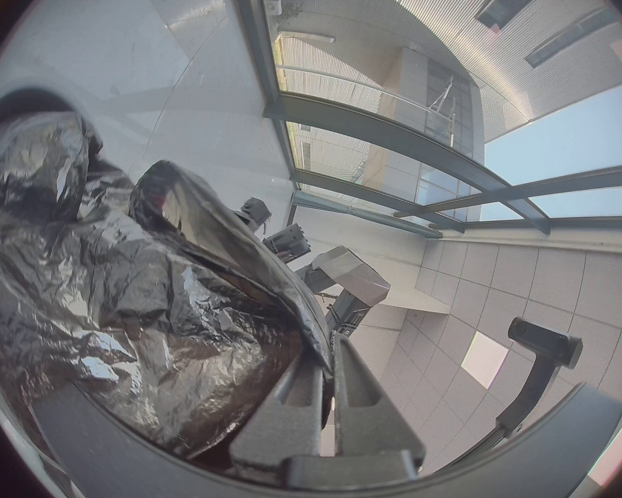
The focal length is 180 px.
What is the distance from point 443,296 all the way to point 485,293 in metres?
0.96

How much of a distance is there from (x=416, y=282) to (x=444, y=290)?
92.8cm

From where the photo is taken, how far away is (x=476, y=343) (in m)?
1.94

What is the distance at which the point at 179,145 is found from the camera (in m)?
0.43

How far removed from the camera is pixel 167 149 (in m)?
0.40

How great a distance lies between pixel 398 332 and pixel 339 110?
15.565ft

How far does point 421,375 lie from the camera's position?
9.346ft

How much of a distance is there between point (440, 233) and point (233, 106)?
13.828 ft

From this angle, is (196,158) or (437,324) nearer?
(196,158)

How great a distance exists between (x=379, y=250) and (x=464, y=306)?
1.98 meters

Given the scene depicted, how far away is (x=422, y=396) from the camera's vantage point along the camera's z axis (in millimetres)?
2587

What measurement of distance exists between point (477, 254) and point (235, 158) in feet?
11.57

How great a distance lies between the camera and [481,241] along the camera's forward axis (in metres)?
2.28

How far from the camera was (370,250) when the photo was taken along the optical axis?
12.304 feet

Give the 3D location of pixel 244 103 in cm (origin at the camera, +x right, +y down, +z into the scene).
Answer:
(-30.0, -62.7, 64.4)

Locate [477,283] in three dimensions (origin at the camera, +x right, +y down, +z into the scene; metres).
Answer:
(2.641, 0.581, 2.244)

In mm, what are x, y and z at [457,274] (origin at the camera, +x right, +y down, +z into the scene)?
(2659, 487, 2762)

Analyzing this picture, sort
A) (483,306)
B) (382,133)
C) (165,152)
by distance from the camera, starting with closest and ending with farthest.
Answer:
(165,152) → (382,133) → (483,306)

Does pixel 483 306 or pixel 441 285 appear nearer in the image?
pixel 483 306

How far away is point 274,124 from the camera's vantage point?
41.65 inches

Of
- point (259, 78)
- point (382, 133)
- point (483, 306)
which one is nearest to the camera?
point (259, 78)

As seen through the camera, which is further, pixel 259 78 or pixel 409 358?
pixel 409 358

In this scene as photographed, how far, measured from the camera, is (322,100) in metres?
0.83
